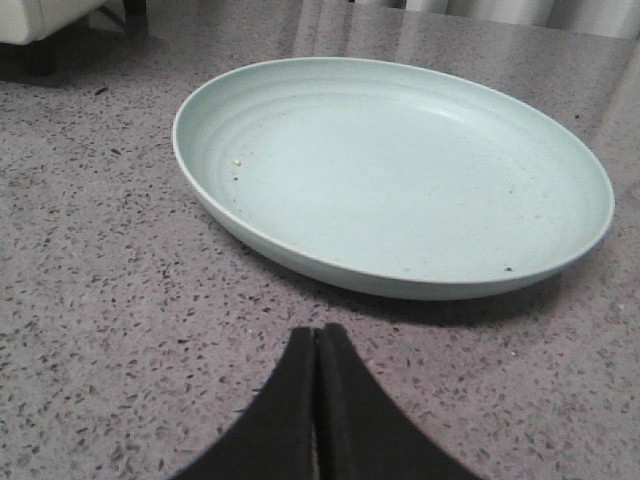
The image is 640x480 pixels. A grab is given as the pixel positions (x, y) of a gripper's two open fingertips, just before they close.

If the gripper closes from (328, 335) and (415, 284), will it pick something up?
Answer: No

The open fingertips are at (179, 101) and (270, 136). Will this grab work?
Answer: Yes

